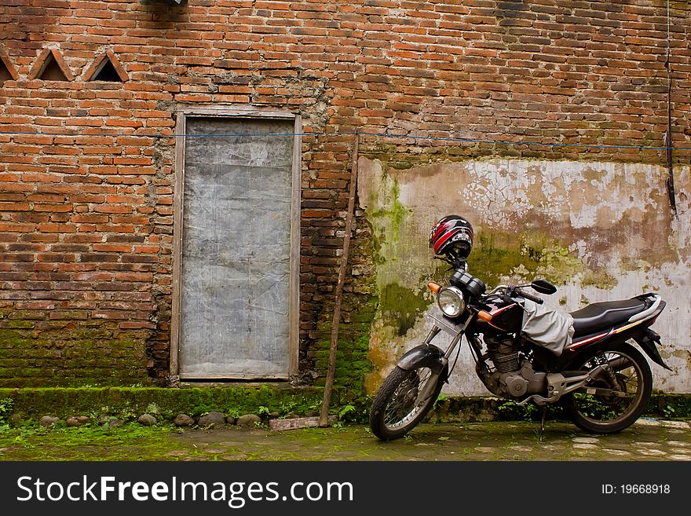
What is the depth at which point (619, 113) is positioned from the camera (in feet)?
18.9

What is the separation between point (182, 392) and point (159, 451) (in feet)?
2.78

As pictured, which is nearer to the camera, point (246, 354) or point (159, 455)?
point (159, 455)

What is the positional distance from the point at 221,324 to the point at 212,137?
1643 millimetres

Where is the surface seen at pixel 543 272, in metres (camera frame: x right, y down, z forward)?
(1.77, 0.13, 5.59)

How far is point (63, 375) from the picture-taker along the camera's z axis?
5.21 m

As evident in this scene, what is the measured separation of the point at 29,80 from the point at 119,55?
777 millimetres

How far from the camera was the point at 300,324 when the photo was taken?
5.39 m

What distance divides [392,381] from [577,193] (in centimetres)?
263

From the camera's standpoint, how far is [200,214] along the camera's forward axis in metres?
5.46

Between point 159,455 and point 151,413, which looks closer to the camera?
point 159,455

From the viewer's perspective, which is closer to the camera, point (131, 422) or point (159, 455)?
point (159, 455)

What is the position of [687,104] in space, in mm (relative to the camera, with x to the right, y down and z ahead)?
(3197, -1431, 5855)

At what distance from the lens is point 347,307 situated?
5430mm

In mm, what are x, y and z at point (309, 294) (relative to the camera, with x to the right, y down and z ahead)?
(-308, 319, 5406)

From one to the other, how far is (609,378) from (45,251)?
468cm

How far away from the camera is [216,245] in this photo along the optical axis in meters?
5.47

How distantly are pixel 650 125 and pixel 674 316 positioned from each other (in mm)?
1775

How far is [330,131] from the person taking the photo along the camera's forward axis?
18.0ft

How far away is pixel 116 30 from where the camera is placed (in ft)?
17.5

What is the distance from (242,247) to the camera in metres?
5.48
